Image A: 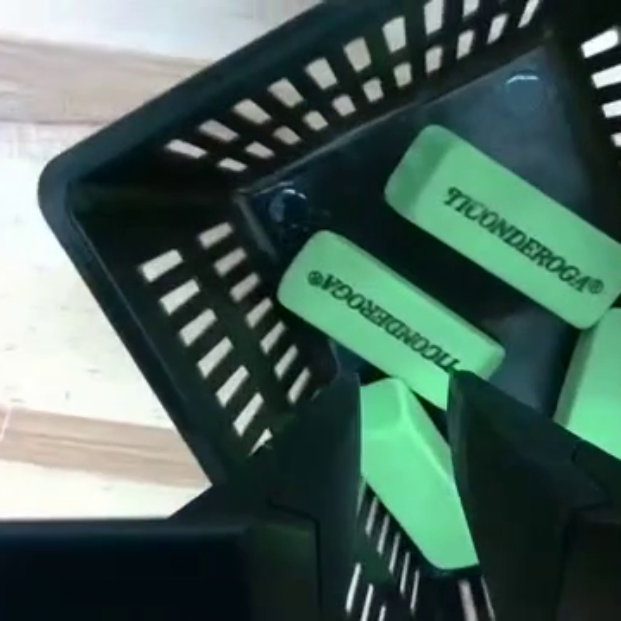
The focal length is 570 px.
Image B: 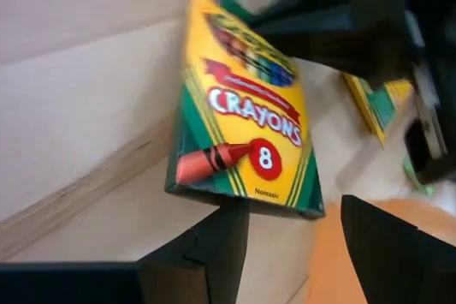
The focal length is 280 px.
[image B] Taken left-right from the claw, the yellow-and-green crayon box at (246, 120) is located 2.0 cm left.
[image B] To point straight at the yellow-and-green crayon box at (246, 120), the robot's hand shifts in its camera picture up.
